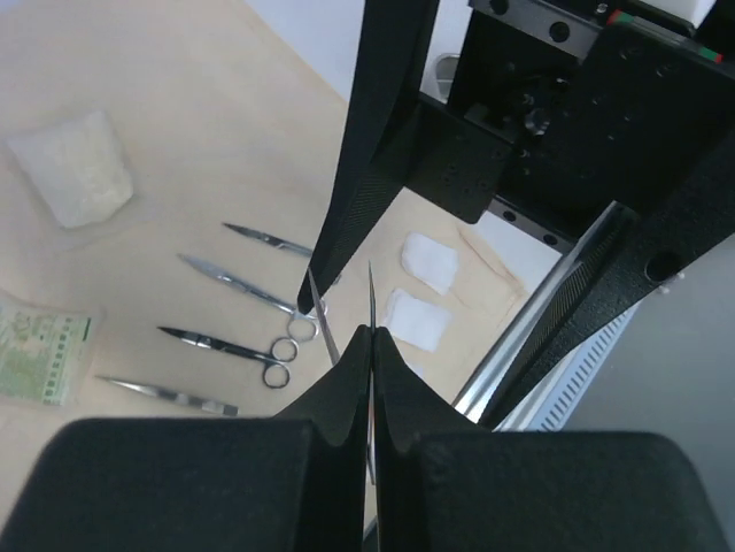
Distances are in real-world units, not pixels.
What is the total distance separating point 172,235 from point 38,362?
0.515 feet

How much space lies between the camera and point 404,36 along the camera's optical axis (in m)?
0.13

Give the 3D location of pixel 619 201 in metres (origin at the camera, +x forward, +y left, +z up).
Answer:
(0.151, -0.083, 0.026)

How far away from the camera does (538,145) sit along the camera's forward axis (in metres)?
0.16

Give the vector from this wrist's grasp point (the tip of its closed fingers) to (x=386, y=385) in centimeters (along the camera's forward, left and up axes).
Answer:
(-5.2, -0.4, -0.3)

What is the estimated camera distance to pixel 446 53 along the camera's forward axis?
0.55 m

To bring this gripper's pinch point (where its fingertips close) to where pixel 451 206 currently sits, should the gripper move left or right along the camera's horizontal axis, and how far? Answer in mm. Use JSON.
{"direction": "right", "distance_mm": 36}

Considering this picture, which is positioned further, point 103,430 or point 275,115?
point 275,115

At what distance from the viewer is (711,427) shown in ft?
2.08

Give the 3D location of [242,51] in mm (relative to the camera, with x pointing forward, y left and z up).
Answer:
(503, 150, 258)

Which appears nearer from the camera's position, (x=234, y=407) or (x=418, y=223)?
(x=234, y=407)

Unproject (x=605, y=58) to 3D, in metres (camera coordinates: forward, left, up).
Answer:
(0.121, -0.063, 0.061)

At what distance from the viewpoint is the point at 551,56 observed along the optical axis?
5.73 inches

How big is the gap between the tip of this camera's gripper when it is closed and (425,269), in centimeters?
38.3

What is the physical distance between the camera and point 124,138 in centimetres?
44.3

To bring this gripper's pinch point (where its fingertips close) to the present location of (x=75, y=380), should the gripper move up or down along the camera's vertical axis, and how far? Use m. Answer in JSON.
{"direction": "down", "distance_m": 0.065}

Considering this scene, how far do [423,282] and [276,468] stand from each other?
1.627ft

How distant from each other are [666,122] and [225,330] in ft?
1.33

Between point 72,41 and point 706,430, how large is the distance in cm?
91.6

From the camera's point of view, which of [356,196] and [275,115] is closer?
[356,196]

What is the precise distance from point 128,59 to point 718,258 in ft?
2.83

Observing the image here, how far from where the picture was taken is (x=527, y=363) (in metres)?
0.15

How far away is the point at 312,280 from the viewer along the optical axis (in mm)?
167

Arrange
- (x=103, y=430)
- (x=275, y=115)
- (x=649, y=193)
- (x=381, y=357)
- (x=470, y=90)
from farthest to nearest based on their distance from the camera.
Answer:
(x=275, y=115) > (x=470, y=90) > (x=649, y=193) > (x=381, y=357) > (x=103, y=430)

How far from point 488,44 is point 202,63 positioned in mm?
430

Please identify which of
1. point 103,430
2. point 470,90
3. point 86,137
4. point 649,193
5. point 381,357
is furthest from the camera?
point 86,137

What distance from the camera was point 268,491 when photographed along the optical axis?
0.03m
